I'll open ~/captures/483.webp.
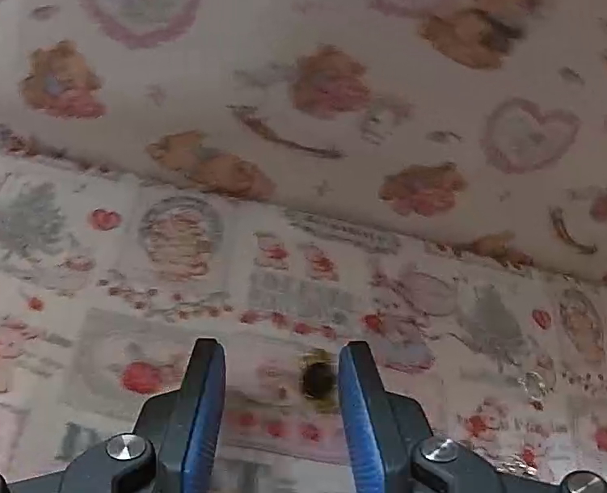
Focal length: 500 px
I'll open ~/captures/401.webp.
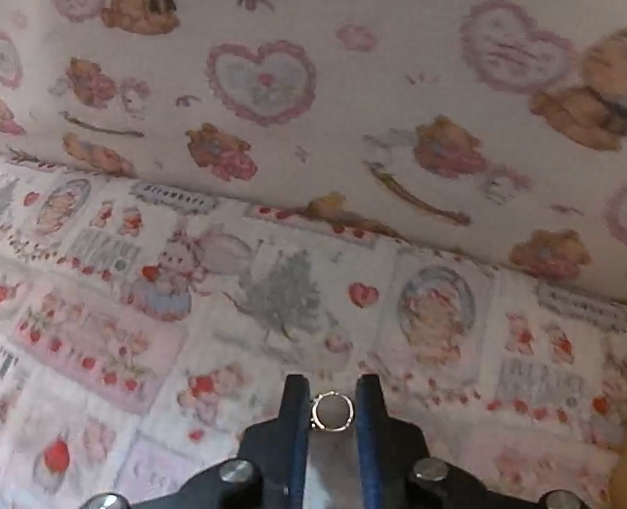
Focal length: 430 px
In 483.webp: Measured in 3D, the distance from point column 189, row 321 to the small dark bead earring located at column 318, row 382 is 4 cm.
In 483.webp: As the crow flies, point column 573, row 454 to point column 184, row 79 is 19 cm.
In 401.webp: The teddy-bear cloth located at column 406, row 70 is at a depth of 11 cm.
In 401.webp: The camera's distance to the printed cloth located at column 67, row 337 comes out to 14 cm.
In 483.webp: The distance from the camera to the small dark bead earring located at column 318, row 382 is 14 cm.
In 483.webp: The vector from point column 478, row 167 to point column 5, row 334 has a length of 16 cm.
